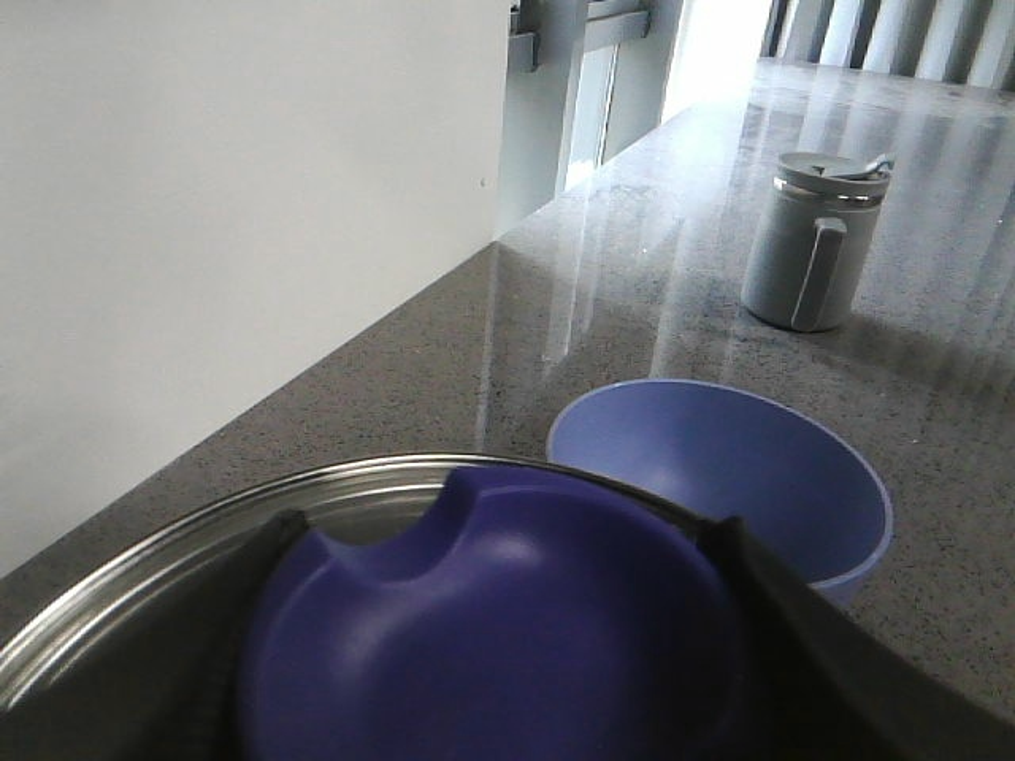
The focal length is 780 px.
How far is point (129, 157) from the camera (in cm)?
32.8
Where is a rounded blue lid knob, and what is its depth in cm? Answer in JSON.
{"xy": [490, 634], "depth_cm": 9.0}
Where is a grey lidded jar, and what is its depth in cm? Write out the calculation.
Location: (809, 238)
Endpoints: (762, 219), (866, 251)
Size in pixels = sqrt((866 - 762)^2 + (251 - 219)^2) = 109 px
True size ≈ 7.9 cm
Distance = focal length * true size / size in pixels = 780 * 7.9 / 109 = 56.5 cm
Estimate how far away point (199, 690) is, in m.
0.071
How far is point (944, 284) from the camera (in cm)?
74.0
